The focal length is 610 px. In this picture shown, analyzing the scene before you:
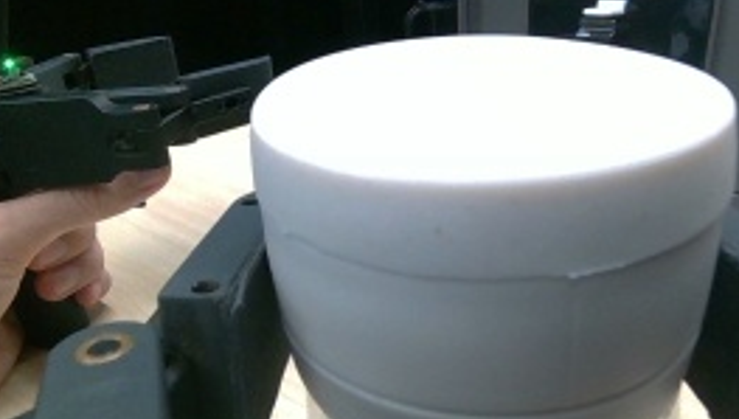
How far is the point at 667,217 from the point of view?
6.4 cm

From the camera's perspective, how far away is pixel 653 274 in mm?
66

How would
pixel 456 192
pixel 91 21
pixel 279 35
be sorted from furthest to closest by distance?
1. pixel 279 35
2. pixel 91 21
3. pixel 456 192

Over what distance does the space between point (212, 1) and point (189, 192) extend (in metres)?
1.214

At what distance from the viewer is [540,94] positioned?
0.080m

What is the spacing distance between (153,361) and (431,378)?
3.1 centimetres

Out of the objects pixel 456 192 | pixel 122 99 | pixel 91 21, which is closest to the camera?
pixel 456 192

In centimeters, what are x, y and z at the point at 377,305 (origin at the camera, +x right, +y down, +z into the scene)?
(0.1, 1.1, 6.8)

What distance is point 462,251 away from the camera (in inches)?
2.43

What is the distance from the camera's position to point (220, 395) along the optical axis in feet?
0.264

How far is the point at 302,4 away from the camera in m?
1.678

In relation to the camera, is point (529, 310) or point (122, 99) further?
point (122, 99)

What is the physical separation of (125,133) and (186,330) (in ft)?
0.538

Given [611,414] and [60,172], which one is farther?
[60,172]

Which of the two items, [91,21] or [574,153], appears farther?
[91,21]

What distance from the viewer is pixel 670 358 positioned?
75 millimetres

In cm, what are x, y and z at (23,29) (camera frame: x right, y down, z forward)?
(-64.7, -33.9, 118.8)

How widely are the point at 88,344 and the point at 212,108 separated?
188 millimetres

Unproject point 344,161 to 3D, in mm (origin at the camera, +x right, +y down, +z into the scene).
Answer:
(-3, -5, 64)

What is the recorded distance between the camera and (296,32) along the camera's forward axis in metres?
1.707

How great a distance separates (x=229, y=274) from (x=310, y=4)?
1698 mm

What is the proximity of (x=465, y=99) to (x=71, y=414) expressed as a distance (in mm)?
57

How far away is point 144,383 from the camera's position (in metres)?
0.068
